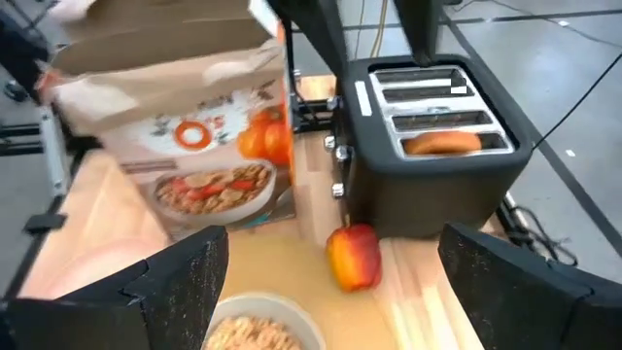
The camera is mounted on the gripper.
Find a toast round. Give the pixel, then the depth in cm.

(442, 145), 38 cm

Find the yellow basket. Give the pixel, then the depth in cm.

yellow basket not found

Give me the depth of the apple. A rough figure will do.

40 cm

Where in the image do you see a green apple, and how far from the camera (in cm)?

can't see any green apple

